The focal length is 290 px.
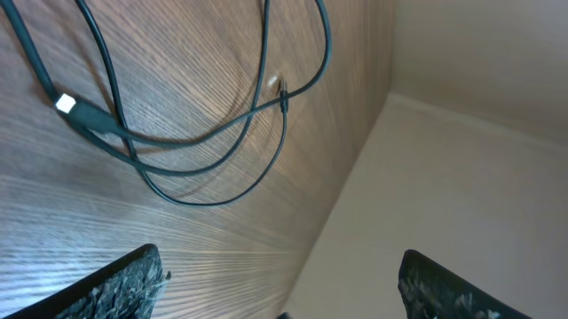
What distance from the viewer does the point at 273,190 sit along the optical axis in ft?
1.321

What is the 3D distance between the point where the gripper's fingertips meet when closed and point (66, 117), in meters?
0.132

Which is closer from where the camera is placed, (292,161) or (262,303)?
(292,161)

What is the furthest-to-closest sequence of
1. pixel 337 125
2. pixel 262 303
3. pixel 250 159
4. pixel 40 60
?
1. pixel 262 303
2. pixel 337 125
3. pixel 250 159
4. pixel 40 60

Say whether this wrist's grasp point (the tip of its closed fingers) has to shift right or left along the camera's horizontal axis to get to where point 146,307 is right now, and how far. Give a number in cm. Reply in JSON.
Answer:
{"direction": "left", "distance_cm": 4.1}

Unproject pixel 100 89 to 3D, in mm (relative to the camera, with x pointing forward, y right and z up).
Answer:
(154, -99, 38)

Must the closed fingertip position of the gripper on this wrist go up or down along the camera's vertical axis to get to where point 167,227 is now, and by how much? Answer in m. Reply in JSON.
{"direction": "down", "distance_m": 0.023}

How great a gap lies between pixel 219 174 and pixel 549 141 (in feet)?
2.617

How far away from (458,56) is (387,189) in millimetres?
350

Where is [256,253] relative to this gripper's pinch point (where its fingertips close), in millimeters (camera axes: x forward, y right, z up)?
(347, -43, -111)

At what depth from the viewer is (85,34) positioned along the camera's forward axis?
0.138 meters

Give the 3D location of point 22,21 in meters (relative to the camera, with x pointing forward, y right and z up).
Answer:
(0.118, -0.108, 0.057)

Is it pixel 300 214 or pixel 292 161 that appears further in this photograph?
pixel 300 214

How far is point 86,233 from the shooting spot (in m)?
0.181

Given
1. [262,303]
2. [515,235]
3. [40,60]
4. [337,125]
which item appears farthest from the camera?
[515,235]

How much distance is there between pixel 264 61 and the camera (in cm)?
26.4

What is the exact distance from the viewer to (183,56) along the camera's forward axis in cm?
19.0

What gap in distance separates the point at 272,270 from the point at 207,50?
0.450 meters

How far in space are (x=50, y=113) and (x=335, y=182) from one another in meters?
0.612

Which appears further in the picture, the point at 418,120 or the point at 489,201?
the point at 418,120

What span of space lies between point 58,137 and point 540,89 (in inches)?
30.09

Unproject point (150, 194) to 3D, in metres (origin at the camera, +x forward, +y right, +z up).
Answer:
(0.213, -0.100, -0.026)

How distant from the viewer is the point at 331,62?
0.394 meters

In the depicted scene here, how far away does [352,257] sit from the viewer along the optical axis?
0.736 m

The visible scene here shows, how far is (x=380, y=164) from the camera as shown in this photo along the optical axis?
786 mm

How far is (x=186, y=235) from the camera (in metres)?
0.272

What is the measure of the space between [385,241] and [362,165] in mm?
209
